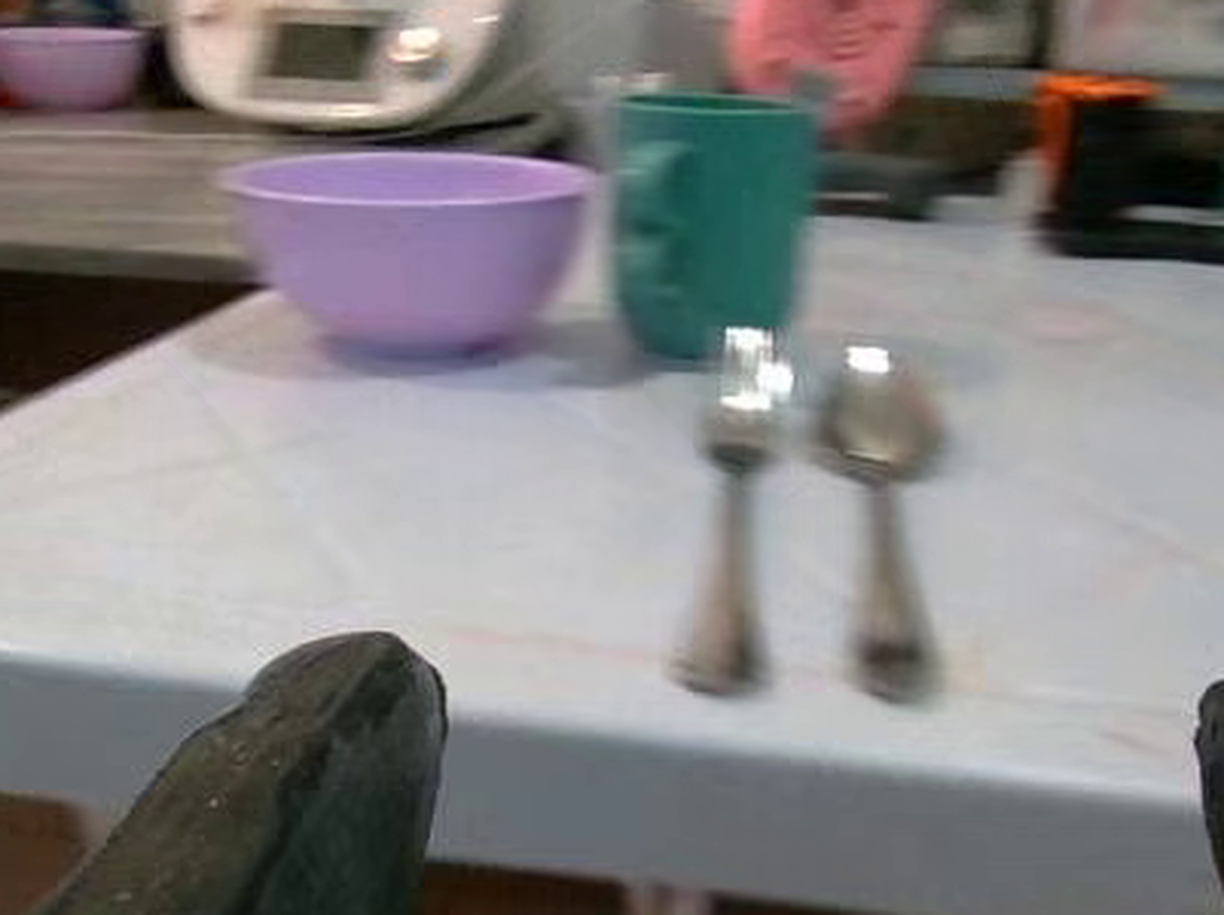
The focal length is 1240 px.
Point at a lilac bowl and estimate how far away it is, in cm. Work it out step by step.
Position in the image: (465, 276)
Edges: (254, 253), (572, 253)
Size in the image = 572 - 254 = 318 px
True size ≈ 11.4 cm
Distance = focal length · true size / size in the image = 1240 · 11.4 / 318 = 44.5 cm
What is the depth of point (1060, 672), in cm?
27.5
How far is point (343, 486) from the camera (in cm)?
35.9
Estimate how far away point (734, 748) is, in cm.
24.8
